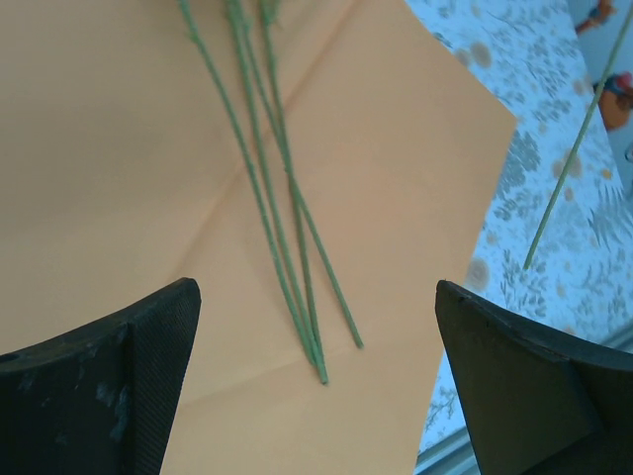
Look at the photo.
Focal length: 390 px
how much further forward from fingertips to the paper at x=401, y=139
No need to be exact. Reply in plain English. -> Approx. 289 mm.
My fingers vs the paper at x=401, y=139: how far apart, left to right? No need to be exact. Reply in plain English. -> Looks like 95 mm to the right.
